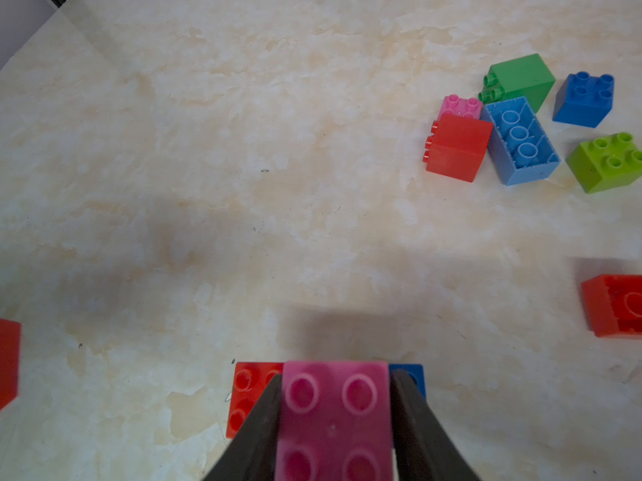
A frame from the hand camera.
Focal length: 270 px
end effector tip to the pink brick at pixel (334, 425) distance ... 0.5 in
